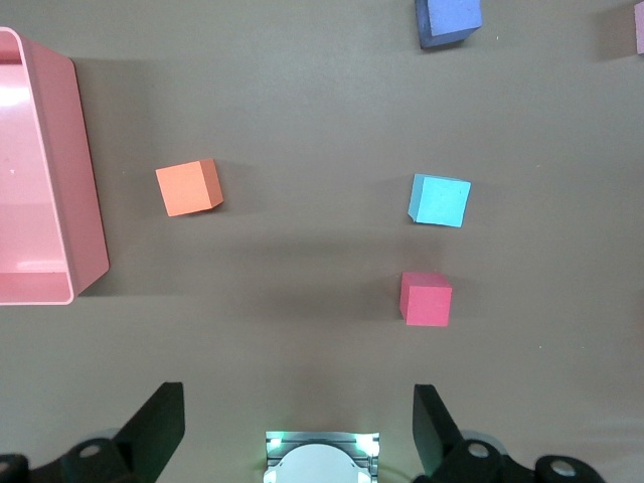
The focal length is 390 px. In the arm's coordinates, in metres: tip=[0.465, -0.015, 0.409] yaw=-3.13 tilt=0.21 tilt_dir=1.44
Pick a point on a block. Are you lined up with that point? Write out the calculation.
Block: pixel (191, 190)
Going straight down, the gripper lands at: (326, 206)
Offset right in the picture ≈ -0.171 m
Offset up in the picture ≈ 0.034 m
Picture right, in the arm's axes = (cos(yaw), sin(yaw)) = (cos(-3.13), sin(-3.13)) = (-1.000, -0.012)
Picture up, in the arm's axes = (-sin(yaw), cos(yaw)) = (0.012, -1.000)
Move = offset right × picture right + offset up × picture up = -0.171 × (-1.000, -0.012) + 0.034 × (0.012, -1.000) = (0.171, -0.032) m
Goal = tip + move = (0.465, -0.015) + (0.171, -0.032) = (0.636, -0.047) m
Distance to move = √(0.171² + (-0.032)²) = 0.174 m
Lined up (within 0.02 m)? 0.174 ≥ 0.02, so no
